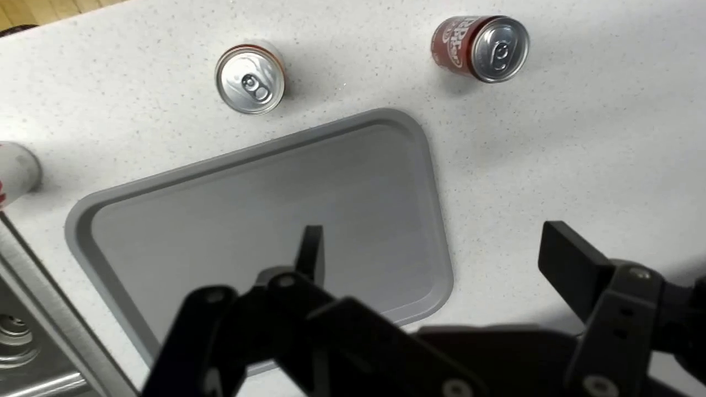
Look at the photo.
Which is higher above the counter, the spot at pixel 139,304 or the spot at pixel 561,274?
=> spot at pixel 561,274
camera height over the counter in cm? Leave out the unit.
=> 44.6
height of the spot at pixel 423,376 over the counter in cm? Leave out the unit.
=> 39.5
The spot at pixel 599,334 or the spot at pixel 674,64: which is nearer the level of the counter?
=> spot at pixel 674,64
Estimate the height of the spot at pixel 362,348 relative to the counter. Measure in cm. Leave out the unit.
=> 38.4
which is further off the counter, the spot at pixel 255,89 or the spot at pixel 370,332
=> spot at pixel 370,332
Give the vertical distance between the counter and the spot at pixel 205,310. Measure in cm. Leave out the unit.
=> 36.1
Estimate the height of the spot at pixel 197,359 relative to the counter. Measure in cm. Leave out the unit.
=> 37.8
